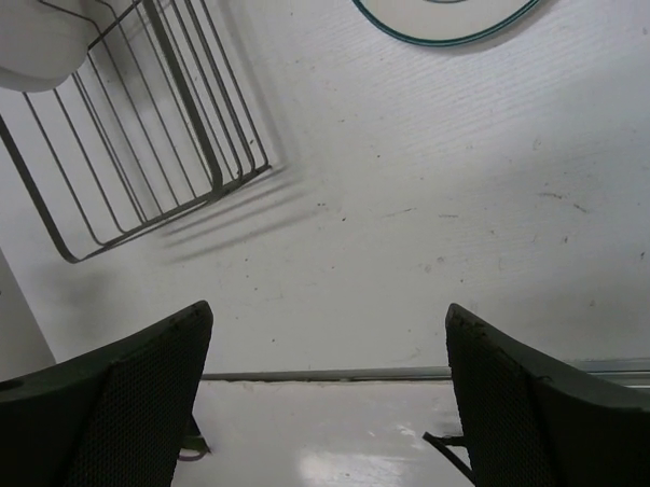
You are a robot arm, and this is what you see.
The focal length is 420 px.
In this image, the dish rack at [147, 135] sits on the gripper's left.
I need to move sideways to line up with the white plate at [423, 22], and the move is 63 millimeters right.
Along the gripper's pointing direction, the dish rack lies ahead of the fingertips by 339 millimeters.
